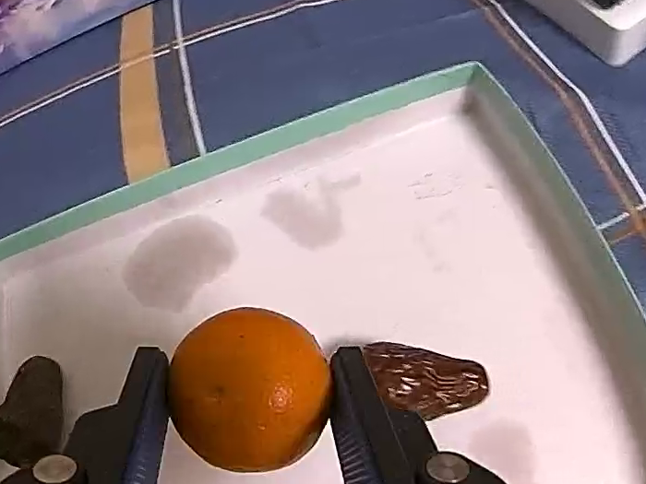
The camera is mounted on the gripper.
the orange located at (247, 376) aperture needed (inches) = 1.3
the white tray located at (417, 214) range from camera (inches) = 9.8
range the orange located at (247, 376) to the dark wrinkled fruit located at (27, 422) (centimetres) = 16.0
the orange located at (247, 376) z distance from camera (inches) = 4.1
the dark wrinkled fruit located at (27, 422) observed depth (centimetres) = 22.0
